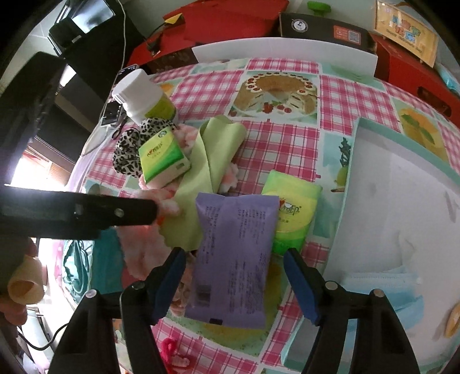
[INFO] the purple soft packet - width: 48 mm
[INFO] the purple soft packet observed depth: 113 mm
[INFO] camera depth of the green cloth near x=219, y=138: 169 mm
